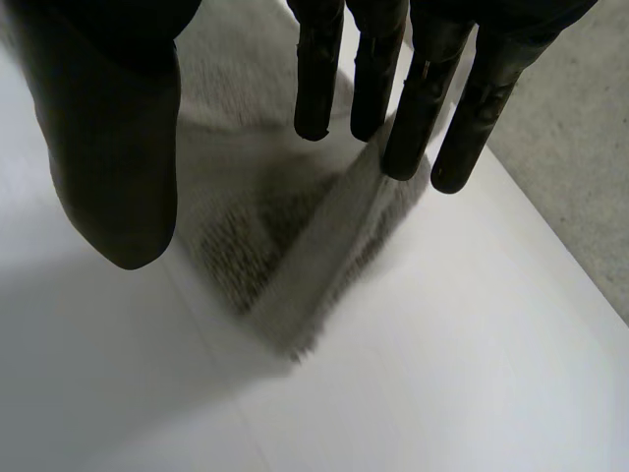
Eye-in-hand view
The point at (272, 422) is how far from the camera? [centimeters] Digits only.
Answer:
20.3
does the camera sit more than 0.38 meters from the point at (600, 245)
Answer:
Yes
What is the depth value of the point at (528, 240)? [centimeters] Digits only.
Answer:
45.9
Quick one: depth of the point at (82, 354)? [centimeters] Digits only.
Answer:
17.4
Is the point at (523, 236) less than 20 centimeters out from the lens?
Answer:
No
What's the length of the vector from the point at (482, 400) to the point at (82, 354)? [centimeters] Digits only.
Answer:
26.3
